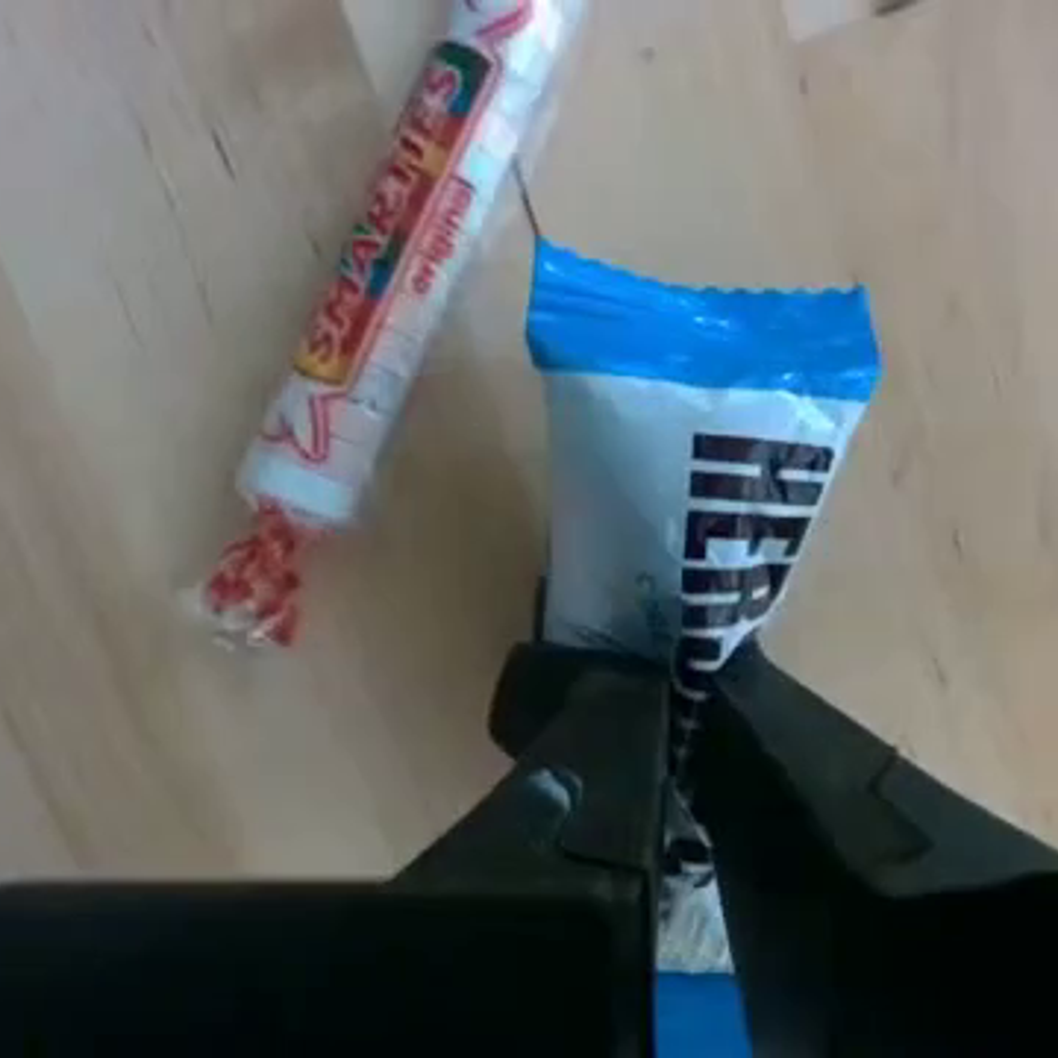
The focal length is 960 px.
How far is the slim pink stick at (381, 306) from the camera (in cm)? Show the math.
Real span ≈ 1.0 cm
Endpoints: (329, 283), (434, 330)
Span in pixels = √((434 − 329)² + (330 − 283)²) = 115 px
Depth = focal length × real span ÷ span in pixels = 960 × 1.0 ÷ 115 = 8.3 cm
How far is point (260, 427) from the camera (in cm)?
9.5
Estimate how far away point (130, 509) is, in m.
0.095
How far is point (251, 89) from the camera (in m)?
0.092
